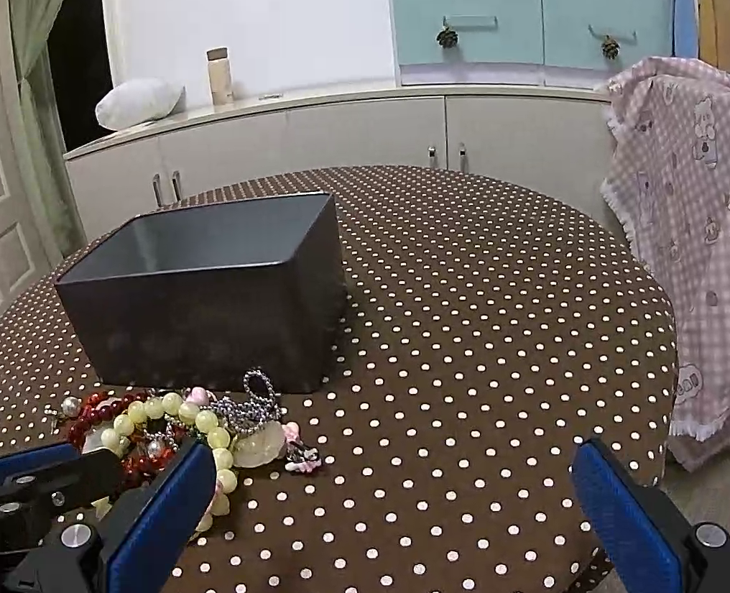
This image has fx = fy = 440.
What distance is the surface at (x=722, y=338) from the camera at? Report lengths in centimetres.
about 53.9 cm
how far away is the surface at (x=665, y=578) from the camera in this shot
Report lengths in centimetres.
about 5.3 cm
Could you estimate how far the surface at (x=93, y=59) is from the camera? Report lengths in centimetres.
about 166.0 cm
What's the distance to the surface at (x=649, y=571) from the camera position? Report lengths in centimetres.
about 5.9 cm
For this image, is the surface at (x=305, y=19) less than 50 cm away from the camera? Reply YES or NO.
NO
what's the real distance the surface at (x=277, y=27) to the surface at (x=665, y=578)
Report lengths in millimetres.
about 1584 mm
